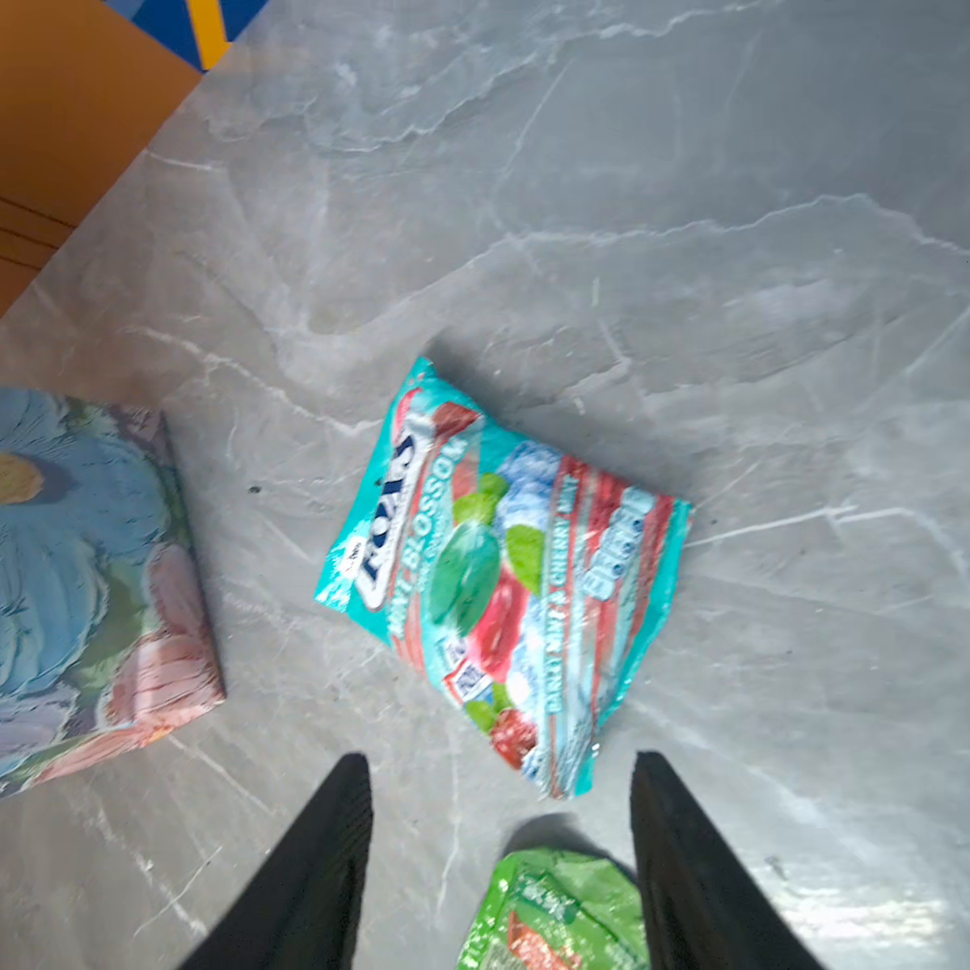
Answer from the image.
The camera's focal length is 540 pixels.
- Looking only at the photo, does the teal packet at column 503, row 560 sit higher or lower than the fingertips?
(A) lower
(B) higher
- (B) higher
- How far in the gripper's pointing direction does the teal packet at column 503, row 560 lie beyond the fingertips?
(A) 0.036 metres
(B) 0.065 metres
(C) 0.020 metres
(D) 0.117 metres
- (D) 0.117 metres
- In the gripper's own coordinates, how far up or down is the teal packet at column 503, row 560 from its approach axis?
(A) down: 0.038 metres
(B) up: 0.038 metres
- (A) down: 0.038 metres
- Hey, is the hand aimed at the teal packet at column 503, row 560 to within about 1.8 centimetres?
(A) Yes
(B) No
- (B) No
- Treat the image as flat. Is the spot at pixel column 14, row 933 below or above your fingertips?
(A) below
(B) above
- (A) below
